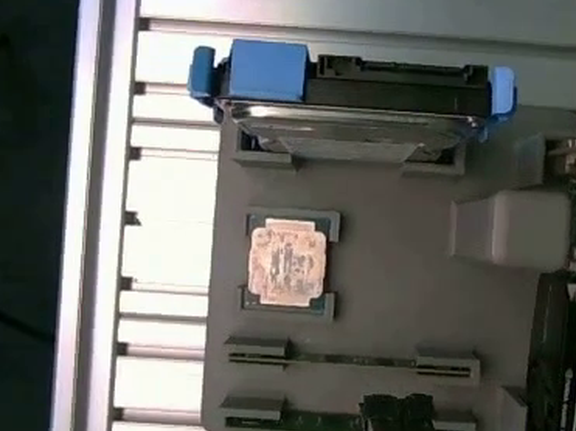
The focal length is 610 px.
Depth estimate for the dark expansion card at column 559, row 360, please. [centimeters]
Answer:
28.1 centimeters
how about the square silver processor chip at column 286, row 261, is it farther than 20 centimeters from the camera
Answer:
Yes
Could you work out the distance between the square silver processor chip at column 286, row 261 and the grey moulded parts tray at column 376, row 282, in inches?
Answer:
2.2 inches
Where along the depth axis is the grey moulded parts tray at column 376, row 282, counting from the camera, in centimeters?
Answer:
35.9 centimeters
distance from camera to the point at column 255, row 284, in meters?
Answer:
0.353 meters
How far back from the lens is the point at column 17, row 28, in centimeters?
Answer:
126.6 centimeters
